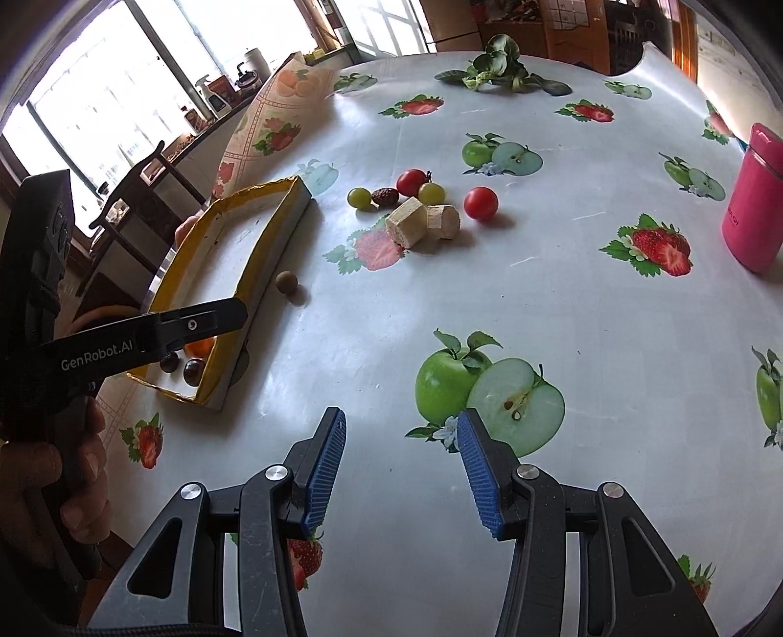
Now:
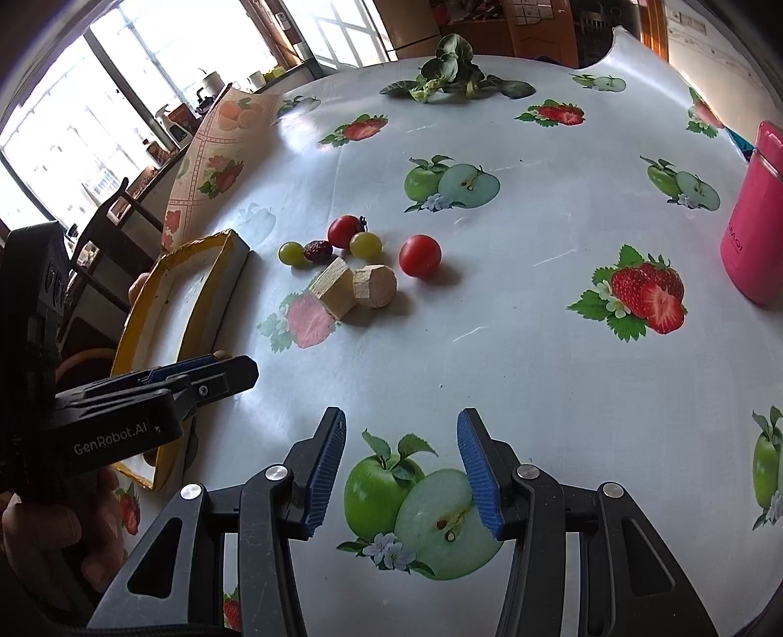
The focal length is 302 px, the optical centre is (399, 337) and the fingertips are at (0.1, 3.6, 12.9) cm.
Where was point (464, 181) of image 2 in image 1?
[513, 155]
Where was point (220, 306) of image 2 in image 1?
[282, 241]
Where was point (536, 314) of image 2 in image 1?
[574, 252]
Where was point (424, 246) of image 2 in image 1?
[485, 196]
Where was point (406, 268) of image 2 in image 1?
[469, 212]
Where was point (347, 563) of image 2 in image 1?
[415, 450]
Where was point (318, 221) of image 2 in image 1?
[382, 176]
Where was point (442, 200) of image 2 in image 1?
[495, 168]
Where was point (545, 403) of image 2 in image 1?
[584, 312]
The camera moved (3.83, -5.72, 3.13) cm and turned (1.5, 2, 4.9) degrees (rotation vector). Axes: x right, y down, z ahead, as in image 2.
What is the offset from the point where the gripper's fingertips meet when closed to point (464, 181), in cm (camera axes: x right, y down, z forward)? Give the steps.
Match in image 1: (513, 155)
Lens distortion: too large to triangulate
Depth by eye ≈ 24.9 cm
Right of the camera ≈ 6.0 cm
Down from the camera ≈ -14.4 cm
From the fingertips = (right, down, depth) − fingertips = (6.0, -14.4, 24.9) − (0.1, 3.6, 12.9) = (5.9, -18.0, 12.0) cm
Would closing now pinch that exact spot? no
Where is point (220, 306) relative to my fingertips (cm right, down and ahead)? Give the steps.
Match in image 1: (282, 241)
Lens distortion: too large to triangulate
Depth by eye ≈ 27.6 cm
Right of the camera ≈ -18.7 cm
Down from the camera ≈ -3.2 cm
From the fingertips = (right, down, depth) − fingertips = (-18.7, -3.2, 27.6) − (0.1, 3.6, 12.9) = (-18.8, -6.8, 14.7) cm
Would closing now pinch that exact spot? no
